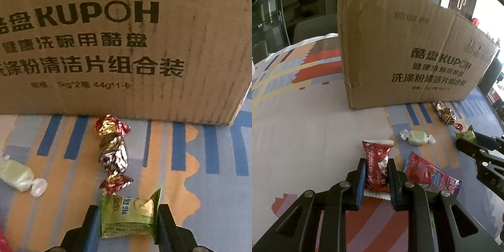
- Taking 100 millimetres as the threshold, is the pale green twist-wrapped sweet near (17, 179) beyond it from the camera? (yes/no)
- Yes.
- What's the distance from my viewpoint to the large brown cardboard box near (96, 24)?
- About 105 millimetres.
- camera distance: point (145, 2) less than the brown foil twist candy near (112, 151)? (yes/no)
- Yes.
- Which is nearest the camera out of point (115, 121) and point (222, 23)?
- Point (222, 23).
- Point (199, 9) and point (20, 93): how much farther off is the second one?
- About 66 millimetres.
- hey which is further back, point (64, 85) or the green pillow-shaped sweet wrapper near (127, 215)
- Point (64, 85).
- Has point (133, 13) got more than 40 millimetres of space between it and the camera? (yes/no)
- Yes.
